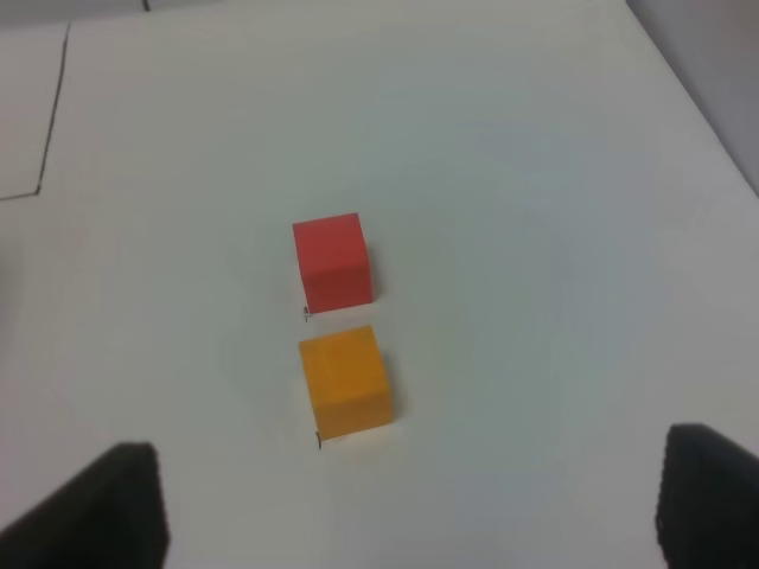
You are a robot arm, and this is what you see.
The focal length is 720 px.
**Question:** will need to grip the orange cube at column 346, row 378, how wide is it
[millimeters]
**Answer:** Looks like 40 mm.

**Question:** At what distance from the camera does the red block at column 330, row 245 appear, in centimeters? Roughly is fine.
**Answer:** 42 cm or so.

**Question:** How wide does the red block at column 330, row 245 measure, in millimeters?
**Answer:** It measures about 40 mm.

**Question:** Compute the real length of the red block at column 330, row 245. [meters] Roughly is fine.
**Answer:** I'd say 0.06 m.

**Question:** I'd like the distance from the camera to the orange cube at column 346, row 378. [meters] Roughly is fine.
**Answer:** About 0.37 m.

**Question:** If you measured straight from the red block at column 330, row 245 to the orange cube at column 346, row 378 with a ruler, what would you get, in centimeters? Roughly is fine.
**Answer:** My estimate is 9 cm.

